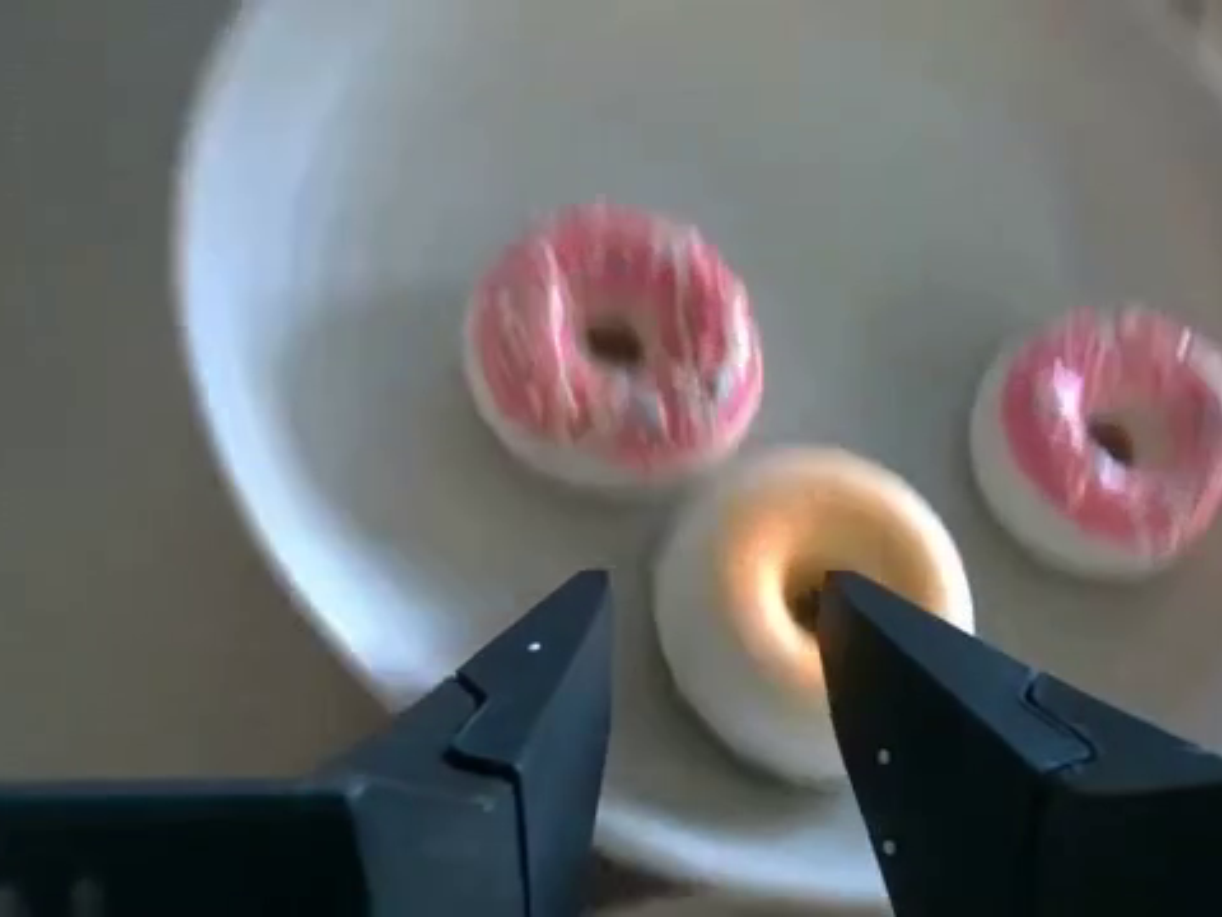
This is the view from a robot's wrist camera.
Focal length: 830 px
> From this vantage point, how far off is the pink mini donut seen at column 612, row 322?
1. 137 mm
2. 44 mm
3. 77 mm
1
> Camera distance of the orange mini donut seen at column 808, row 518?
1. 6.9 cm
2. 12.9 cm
2
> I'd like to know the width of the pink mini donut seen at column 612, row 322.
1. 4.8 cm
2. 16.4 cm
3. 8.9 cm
1
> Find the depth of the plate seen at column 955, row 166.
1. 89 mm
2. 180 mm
2
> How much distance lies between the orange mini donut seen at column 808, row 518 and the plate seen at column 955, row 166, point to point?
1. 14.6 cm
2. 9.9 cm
2
